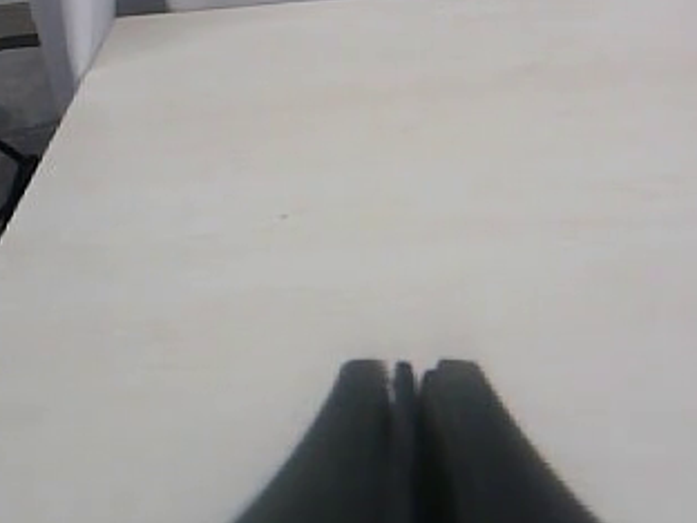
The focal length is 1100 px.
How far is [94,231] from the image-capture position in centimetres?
52.2

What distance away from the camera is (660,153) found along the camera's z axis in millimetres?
492

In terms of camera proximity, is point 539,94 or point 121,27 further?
point 121,27

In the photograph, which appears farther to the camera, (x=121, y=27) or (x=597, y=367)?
(x=121, y=27)

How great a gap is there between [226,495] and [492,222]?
170 millimetres

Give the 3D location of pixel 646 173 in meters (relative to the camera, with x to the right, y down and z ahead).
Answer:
(0.133, -0.039, 0.481)

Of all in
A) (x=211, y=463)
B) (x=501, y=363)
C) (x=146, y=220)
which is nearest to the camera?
(x=211, y=463)

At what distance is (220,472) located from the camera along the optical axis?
0.383 m

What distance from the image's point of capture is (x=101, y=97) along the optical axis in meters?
0.629

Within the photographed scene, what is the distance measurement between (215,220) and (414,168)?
0.313ft

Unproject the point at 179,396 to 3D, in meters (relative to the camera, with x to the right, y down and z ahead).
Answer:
(-0.062, 0.050, 0.420)

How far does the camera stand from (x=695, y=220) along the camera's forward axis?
1.472 ft

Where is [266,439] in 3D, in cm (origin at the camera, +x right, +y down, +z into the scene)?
(-2.8, 6.2, 39.3)

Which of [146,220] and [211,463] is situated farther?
[146,220]

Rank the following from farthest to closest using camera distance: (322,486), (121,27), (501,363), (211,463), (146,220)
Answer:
1. (121,27)
2. (146,220)
3. (501,363)
4. (211,463)
5. (322,486)

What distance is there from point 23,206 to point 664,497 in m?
0.346

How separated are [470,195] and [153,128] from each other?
0.191 meters

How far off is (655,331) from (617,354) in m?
0.018

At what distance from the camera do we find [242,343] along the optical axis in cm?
43.8

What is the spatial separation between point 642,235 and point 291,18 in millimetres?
309

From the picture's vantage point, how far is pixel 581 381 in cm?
38.5

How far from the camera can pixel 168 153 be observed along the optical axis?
56.7cm

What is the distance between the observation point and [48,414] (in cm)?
42.6
